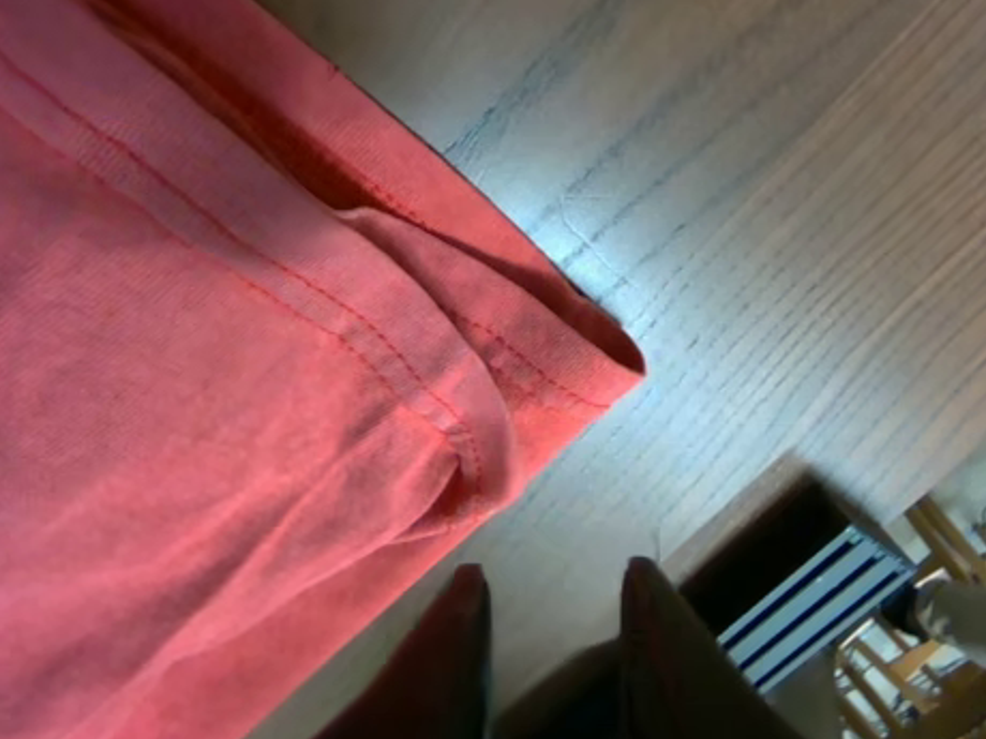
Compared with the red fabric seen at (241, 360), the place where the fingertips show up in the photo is lower.
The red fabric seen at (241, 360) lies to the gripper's left.
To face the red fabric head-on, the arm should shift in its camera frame up.
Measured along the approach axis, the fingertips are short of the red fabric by 2 in.
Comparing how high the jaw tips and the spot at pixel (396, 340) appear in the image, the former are lower.
